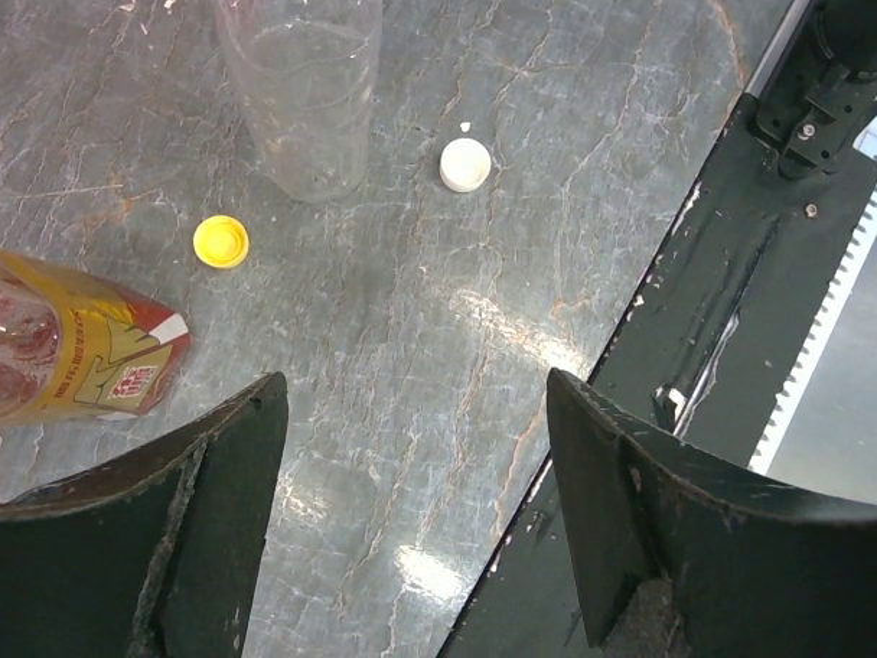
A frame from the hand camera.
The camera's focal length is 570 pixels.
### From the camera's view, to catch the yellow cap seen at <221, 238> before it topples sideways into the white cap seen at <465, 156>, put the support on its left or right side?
right

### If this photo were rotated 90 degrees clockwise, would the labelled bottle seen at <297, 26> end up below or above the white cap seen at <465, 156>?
above

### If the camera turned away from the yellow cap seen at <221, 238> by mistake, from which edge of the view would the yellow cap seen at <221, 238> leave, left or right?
left

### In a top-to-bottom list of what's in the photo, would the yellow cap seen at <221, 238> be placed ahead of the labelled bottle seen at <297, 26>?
no

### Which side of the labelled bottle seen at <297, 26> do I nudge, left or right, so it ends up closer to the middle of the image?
left

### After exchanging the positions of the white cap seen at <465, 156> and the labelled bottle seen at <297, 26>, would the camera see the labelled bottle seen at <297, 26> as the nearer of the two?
no

